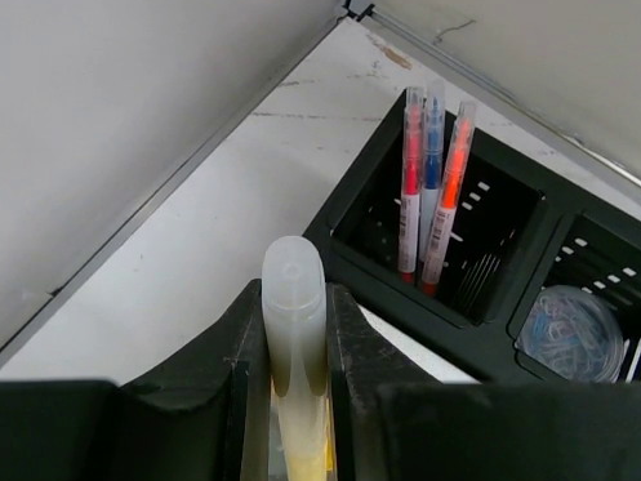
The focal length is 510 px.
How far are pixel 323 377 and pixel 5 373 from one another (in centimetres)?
28.0

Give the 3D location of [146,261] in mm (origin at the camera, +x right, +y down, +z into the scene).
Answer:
(-120, 14, 347)

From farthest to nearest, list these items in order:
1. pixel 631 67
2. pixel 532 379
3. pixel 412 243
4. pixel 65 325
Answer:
pixel 631 67, pixel 65 325, pixel 412 243, pixel 532 379

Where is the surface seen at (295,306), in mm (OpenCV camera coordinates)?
(-5, 15, 113)

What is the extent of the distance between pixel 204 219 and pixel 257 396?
0.28 m

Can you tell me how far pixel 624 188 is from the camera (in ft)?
1.33

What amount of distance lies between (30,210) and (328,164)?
0.20 metres

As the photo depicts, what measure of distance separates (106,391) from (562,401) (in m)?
0.04

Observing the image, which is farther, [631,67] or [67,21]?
[631,67]

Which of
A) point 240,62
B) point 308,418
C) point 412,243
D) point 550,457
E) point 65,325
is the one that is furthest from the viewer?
point 240,62

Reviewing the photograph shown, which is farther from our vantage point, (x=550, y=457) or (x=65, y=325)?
(x=65, y=325)

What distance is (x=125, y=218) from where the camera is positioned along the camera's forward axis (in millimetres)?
397

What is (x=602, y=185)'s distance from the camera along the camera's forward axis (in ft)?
1.31

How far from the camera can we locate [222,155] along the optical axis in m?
0.38

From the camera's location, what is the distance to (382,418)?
0.04 m

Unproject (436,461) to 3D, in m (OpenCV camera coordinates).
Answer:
(0.007, 0.014, 0.031)

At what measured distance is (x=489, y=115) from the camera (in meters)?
0.41

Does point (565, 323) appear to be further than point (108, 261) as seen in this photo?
No

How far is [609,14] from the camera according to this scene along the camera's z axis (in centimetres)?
33.4

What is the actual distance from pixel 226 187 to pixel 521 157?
0.687 feet

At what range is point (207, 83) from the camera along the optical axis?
1.274 feet

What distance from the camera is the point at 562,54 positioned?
0.38 meters

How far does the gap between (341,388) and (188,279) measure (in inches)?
11.26
